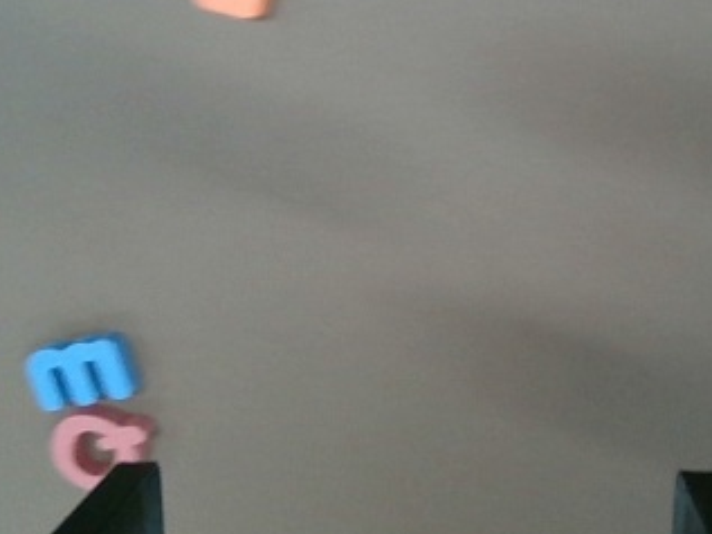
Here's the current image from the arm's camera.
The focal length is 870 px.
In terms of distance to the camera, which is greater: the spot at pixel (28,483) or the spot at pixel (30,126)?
The spot at pixel (28,483).
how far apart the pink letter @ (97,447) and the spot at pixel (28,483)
They're about 3.6 centimeters apart.
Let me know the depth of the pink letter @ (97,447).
Close to 35.0 centimeters.
